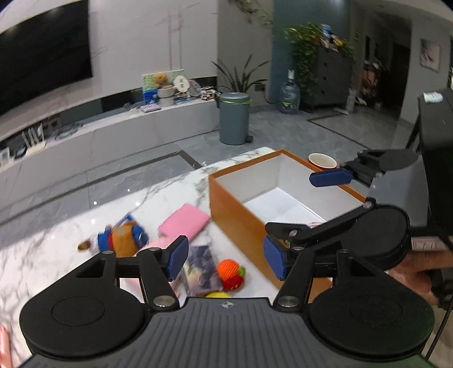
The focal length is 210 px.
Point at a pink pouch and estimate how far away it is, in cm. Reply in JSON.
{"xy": [184, 220], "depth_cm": 44.1}
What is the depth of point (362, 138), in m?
1.98
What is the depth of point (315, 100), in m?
2.45
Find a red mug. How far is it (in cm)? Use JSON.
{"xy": [322, 161], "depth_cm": 54.6}
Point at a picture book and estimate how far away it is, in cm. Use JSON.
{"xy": [201, 268], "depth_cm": 33.0}
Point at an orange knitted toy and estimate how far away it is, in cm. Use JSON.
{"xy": [229, 271], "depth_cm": 33.0}
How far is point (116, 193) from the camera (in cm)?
120.0
